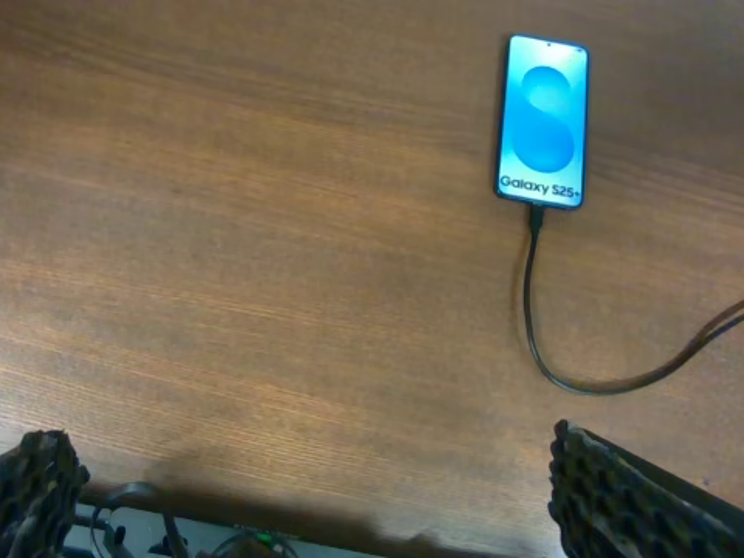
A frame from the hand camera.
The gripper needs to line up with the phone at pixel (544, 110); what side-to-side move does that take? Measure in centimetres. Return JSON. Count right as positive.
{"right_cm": 19.3}

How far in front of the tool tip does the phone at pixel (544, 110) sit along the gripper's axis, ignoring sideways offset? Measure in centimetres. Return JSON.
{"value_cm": 38.2}

